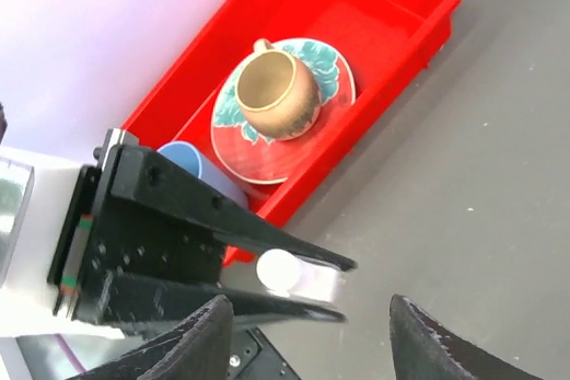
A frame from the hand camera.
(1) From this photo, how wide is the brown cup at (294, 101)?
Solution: 10.9 centimetres
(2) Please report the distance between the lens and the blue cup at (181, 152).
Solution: 51.5 centimetres
